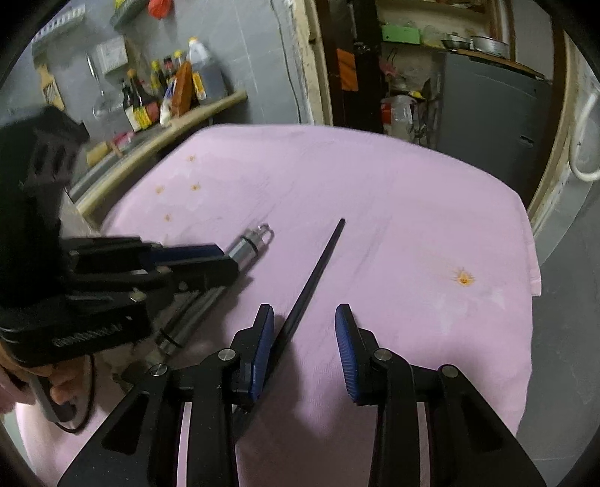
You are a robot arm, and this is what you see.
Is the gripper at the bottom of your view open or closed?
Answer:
It is open, with a gap between its two jaws.
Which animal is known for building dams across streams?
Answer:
Beavers are known for building dams across streams.
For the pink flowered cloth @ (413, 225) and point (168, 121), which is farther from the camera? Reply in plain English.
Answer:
The more distant is point (168, 121).
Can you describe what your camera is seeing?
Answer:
I see a pink cloth-like surface in a kitchen with a thin dark stick on it, my gripper's jaws in front, and another hand-held gripper on the left near a metallic rod-shaped object.
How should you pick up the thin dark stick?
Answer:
Gently, gripping it across its width.
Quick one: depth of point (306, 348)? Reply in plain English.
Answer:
Approximately 119 millimeters.
